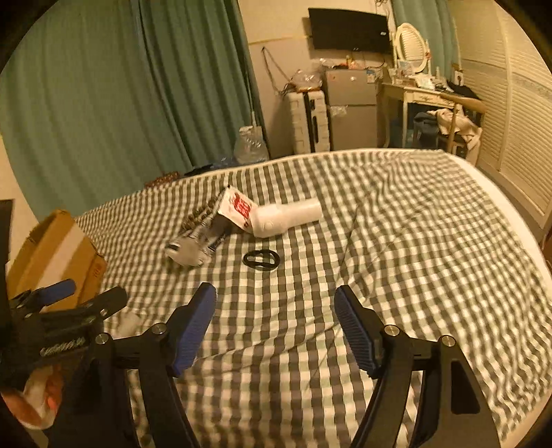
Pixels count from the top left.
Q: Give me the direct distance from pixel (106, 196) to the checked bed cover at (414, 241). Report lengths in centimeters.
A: 137 cm
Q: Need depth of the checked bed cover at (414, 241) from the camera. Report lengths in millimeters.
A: 231 mm
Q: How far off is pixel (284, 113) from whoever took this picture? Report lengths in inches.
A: 67 in
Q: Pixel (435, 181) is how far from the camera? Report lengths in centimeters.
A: 30 cm
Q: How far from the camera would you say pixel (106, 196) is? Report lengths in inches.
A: 37 in
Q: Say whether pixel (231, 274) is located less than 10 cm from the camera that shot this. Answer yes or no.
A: no
